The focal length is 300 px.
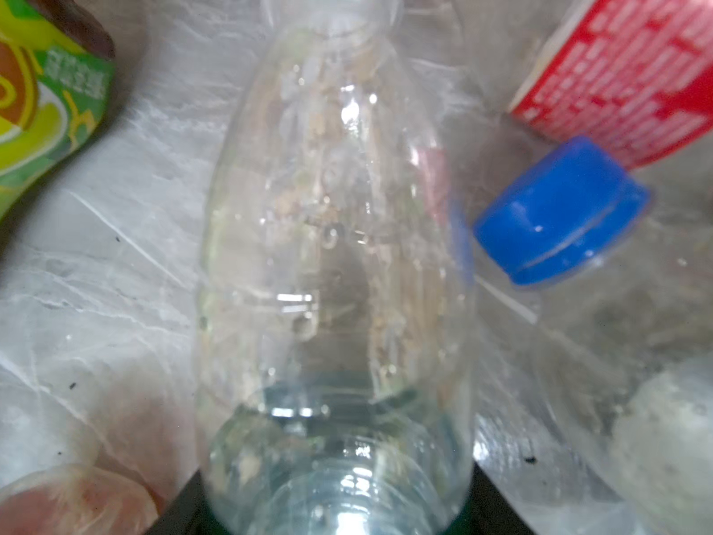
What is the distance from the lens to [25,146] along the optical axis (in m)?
0.087

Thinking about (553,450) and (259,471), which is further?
(553,450)

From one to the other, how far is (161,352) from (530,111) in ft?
0.470

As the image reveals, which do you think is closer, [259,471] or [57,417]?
[259,471]

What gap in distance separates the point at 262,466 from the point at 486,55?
5.29 inches

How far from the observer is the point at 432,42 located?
4.23 inches

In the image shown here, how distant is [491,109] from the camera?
10.6cm

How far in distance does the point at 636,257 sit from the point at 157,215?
0.172 m

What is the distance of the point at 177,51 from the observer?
0.115 m

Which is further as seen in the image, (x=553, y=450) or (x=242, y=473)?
(x=553, y=450)

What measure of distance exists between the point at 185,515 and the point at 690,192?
0.531 ft

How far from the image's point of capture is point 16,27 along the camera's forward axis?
72mm

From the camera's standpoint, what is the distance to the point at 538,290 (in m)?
0.105

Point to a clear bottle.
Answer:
(334,277)

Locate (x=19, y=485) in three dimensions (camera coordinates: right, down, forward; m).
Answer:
(-0.123, 0.074, 0.100)

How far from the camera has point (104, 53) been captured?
0.096m

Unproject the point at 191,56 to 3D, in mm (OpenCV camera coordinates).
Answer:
(-66, -78, 114)

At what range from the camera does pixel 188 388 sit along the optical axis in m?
0.115
